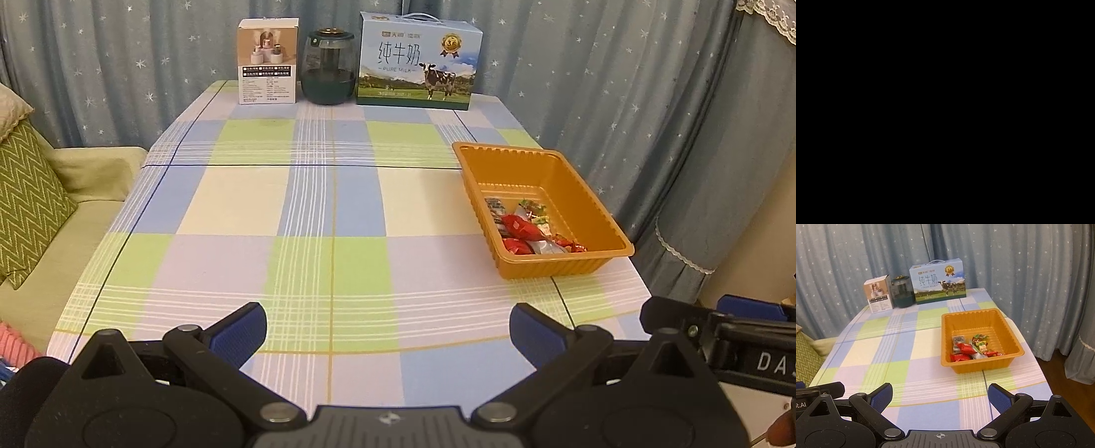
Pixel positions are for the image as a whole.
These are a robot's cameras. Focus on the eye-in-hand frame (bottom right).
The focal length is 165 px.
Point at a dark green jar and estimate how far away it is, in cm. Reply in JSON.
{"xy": [901, 291], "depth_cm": 84.0}
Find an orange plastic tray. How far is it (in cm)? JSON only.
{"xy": [952, 323], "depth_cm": 61.1}
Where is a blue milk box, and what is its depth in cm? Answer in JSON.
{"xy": [938, 283], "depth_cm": 81.5}
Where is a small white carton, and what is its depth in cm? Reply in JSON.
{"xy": [878, 296], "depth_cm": 84.0}
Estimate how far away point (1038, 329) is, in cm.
124.0
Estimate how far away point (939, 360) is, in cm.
51.2
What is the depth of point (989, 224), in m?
0.768
